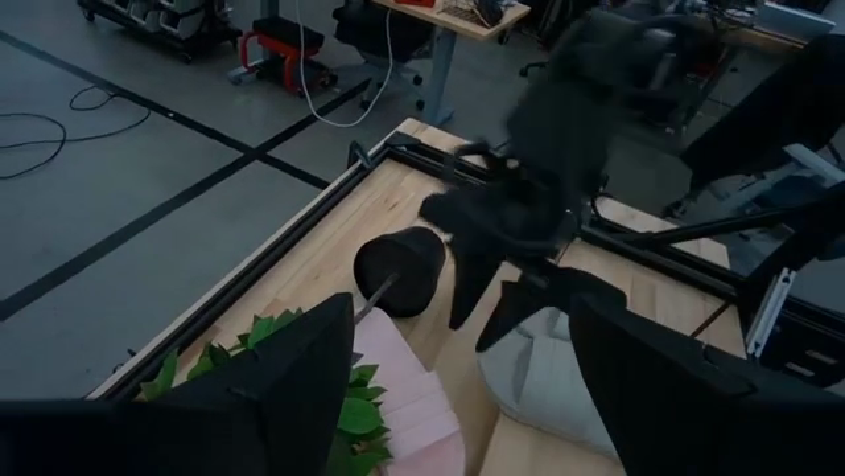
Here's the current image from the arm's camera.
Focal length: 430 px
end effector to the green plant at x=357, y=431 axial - 16.7 centimeters
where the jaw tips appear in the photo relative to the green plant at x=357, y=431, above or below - Above
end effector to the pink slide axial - 27.1 centimeters
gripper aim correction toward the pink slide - Left: 1.7 centimeters, then down: 28.3 centimeters
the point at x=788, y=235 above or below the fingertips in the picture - Above
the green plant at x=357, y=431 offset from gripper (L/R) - Left: 6.5 centimeters
